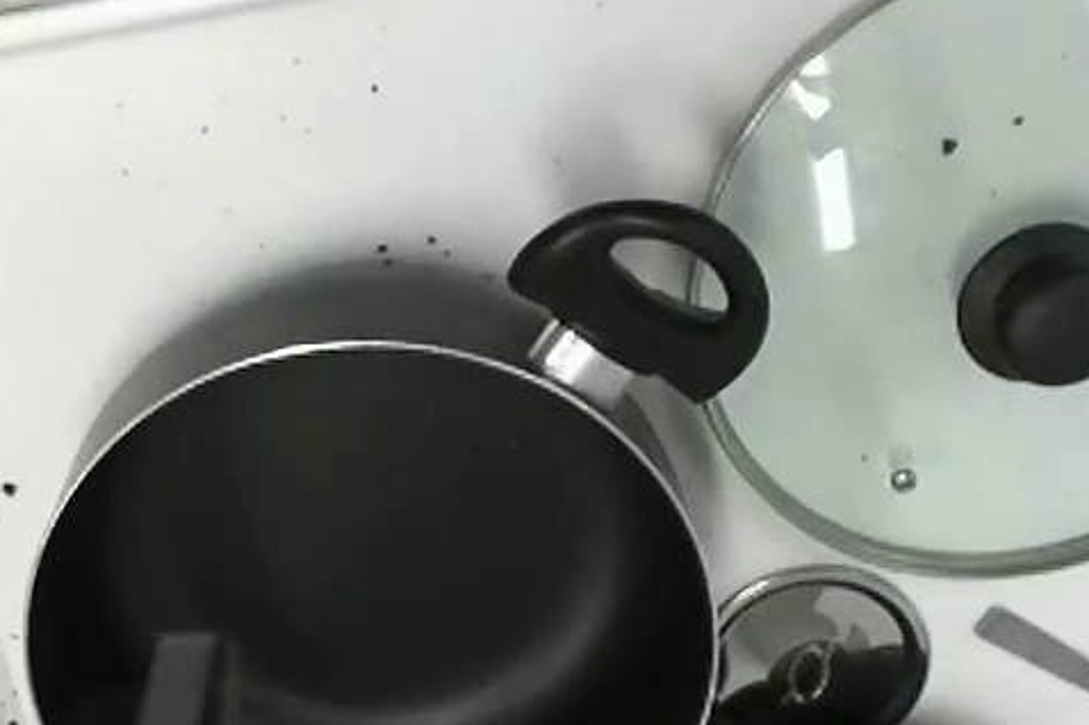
If you stood in front of the camera facing into its lens, which hand would be on the side of the lid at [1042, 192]: left or right?
left
Would a gripper nudging the lid straight to the image's closest side edge push it right or left?
right
Suppose the gripper picks items starting from the bottom of the frame and working up. Which of the pot handle or the lid does it pick second?
the lid
